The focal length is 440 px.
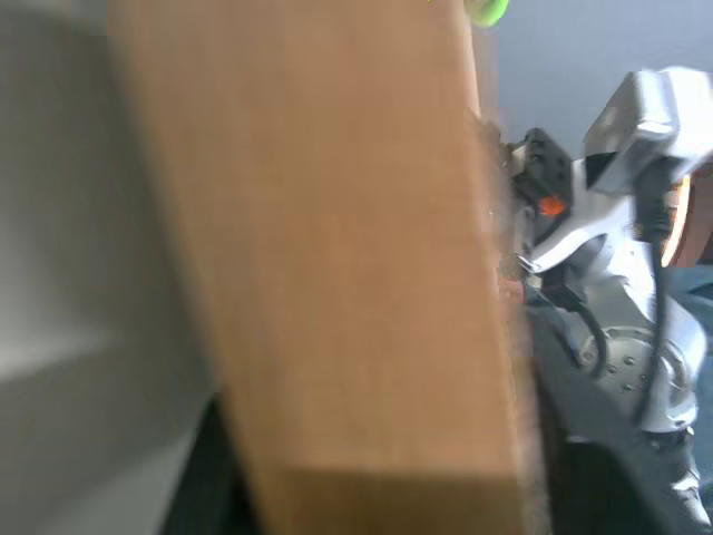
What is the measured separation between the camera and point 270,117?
2.24 inches

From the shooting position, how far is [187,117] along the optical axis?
0.058 metres

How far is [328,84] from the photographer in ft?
0.180

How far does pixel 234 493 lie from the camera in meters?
0.061

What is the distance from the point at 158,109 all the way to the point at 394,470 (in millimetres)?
55

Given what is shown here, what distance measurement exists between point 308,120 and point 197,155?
16 mm

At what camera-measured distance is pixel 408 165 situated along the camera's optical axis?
55 mm

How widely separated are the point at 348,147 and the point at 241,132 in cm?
1.5

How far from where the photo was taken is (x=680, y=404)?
0.798 feet

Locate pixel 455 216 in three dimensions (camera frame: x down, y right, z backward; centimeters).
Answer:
(-0.7, 1.2, -5.5)

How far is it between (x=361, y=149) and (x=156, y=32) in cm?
3.0

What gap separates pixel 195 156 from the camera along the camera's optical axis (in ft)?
0.196

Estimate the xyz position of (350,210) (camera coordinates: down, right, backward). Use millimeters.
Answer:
(-8, -1, -57)

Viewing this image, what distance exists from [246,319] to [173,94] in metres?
0.030

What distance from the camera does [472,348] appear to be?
0.181ft

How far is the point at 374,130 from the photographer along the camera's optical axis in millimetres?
55

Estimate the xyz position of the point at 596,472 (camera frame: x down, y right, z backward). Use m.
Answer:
(0.030, 0.035, -0.064)
